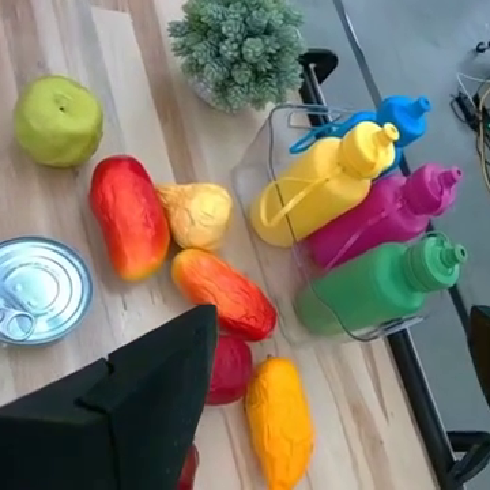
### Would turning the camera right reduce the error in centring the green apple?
No

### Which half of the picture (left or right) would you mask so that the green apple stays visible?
Right

